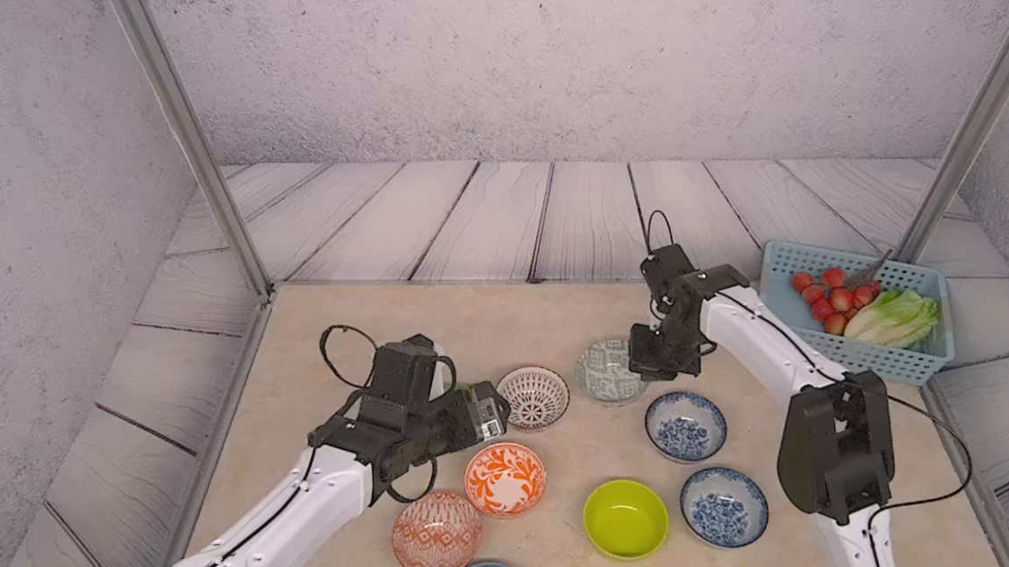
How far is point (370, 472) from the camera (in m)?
0.593
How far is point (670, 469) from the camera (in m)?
0.977
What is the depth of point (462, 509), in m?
0.904
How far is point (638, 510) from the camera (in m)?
0.916
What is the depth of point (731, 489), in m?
0.941
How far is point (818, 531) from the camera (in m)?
0.654
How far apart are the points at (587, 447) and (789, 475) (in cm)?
39.2
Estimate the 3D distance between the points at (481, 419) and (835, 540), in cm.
39.2
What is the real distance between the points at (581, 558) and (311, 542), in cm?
46.5
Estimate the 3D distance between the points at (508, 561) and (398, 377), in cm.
36.6
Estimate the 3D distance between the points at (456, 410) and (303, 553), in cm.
28.1
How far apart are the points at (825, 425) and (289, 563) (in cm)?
47.1
